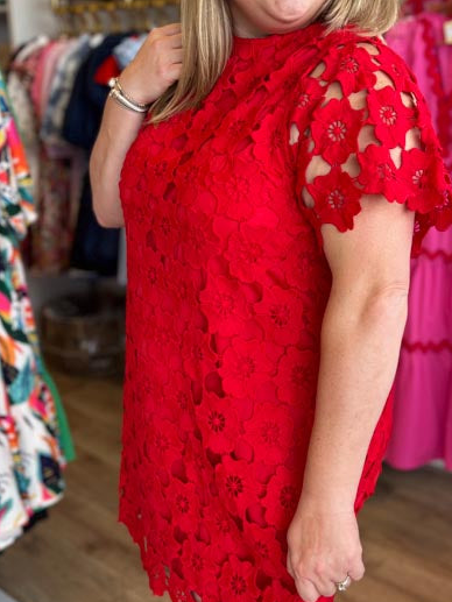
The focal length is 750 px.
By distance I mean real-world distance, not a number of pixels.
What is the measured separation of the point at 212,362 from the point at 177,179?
25 cm

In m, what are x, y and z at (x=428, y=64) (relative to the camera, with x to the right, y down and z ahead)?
(0.57, -0.66, 2.04)

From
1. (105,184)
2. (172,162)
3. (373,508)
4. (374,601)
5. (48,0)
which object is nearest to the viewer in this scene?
(172,162)

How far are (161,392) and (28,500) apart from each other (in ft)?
3.14

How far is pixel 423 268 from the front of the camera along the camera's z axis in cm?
212

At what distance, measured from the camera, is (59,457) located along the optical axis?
1.99m

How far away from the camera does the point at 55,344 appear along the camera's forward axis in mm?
3645

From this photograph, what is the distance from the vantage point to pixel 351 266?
0.85m

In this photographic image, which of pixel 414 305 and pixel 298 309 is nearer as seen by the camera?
pixel 298 309

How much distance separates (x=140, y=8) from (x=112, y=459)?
1.85 m

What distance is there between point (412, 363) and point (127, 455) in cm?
113

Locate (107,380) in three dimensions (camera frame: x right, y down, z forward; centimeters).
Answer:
(-54, 36, 351)

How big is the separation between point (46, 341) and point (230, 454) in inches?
112

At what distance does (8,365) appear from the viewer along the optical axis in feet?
6.04

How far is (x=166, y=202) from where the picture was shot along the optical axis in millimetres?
1011

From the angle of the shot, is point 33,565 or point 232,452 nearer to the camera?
point 232,452

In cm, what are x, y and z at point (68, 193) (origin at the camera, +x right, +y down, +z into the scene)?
(-69, -47, 332)

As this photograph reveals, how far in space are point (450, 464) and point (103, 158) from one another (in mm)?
1430

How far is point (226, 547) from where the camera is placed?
1076mm

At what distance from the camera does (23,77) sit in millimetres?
3184

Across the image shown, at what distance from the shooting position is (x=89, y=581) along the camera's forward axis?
2.16m

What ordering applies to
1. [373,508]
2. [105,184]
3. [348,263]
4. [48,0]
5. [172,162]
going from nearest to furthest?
[348,263] < [172,162] < [105,184] < [373,508] < [48,0]
